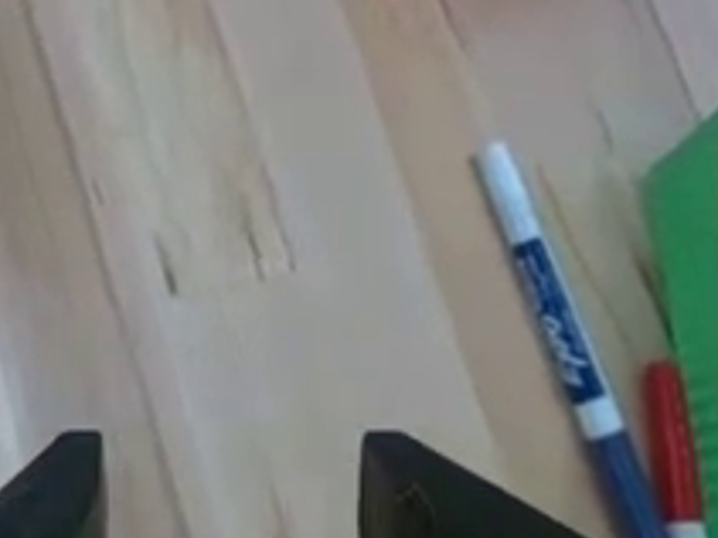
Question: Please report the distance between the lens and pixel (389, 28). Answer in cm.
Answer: Around 34.4 cm.

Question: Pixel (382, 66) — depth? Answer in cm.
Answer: Looks like 33.8 cm.

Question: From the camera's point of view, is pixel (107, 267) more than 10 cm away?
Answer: yep

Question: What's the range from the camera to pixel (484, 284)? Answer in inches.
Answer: Looks like 13.2 in.

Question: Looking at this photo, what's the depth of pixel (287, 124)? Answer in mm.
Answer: I'd estimate 313 mm.

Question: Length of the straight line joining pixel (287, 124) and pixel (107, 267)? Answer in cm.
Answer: It comes to 7.2 cm.

